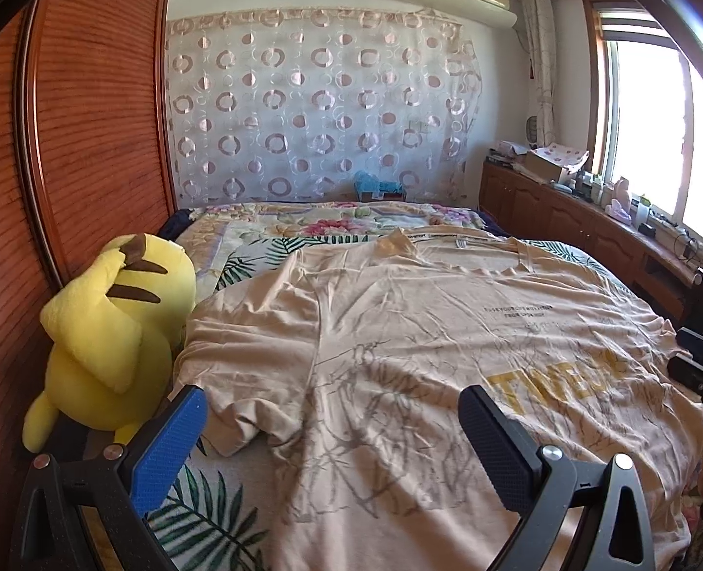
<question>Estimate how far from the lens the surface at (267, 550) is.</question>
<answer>Roughly 4.3 inches.</answer>
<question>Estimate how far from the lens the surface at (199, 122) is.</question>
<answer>Roughly 64.5 inches.</answer>
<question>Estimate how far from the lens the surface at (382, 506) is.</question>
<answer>Roughly 5.4 inches.</answer>
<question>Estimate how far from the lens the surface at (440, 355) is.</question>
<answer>Roughly 9.7 inches.</answer>
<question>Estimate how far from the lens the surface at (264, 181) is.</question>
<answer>Roughly 76.7 inches.</answer>
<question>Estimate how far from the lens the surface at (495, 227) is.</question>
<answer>Roughly 54.9 inches.</answer>
